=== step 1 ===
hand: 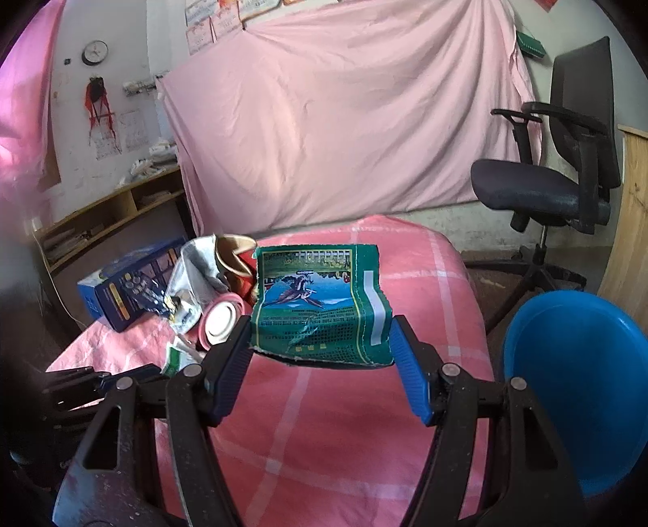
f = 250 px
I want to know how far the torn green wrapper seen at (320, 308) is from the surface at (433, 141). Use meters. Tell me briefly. roughly 1.031m
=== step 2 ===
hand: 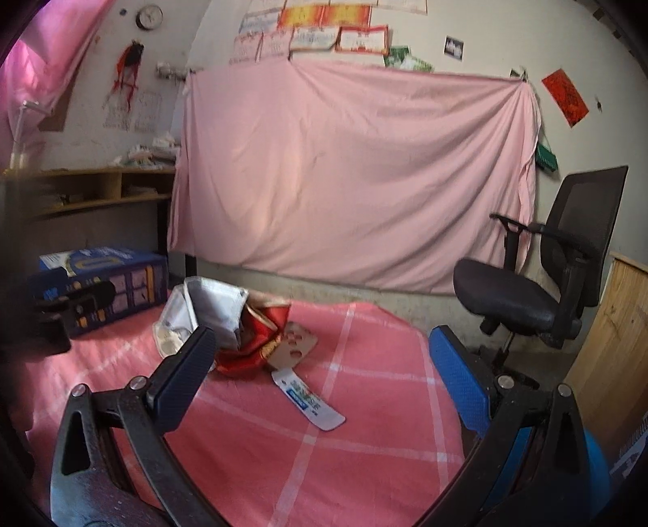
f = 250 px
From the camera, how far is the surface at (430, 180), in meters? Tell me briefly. It's about 0.959m away.
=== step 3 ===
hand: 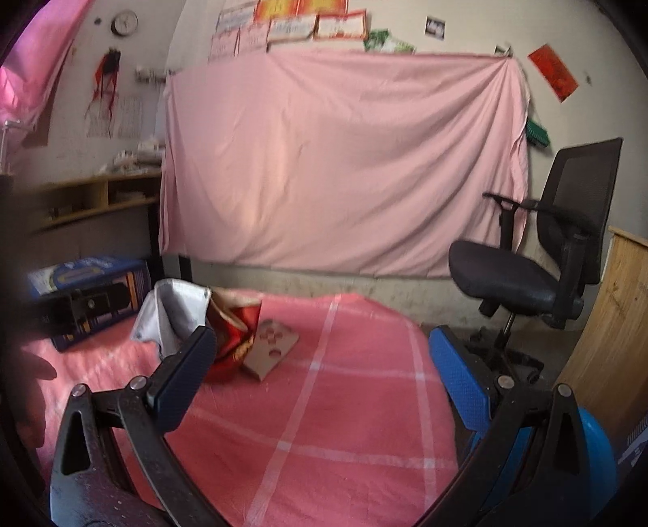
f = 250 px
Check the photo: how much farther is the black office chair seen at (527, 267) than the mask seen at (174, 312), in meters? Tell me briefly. Depth difference is 0.357m.
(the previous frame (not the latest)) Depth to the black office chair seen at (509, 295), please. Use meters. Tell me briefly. Close to 0.509m.
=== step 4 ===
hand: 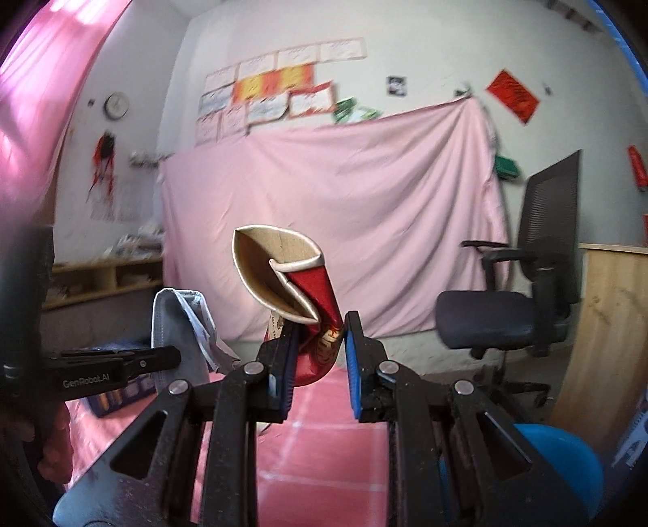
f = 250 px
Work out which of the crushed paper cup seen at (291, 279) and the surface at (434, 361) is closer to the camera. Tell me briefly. Looks like the crushed paper cup seen at (291, 279).
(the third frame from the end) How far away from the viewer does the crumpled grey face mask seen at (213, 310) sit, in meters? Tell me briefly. I'd say 0.214m.
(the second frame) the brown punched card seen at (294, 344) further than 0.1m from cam yep
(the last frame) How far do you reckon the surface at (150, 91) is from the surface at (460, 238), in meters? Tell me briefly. The distance is about 2.264m.
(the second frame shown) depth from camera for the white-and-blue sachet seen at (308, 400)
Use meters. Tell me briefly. 0.184m.
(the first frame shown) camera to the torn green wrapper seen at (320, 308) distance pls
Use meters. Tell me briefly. Somewhere near 0.114m.
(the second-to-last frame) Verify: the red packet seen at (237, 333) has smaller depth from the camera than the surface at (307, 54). yep
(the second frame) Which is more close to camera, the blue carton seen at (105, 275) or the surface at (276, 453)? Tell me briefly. The surface at (276, 453) is closer to the camera.
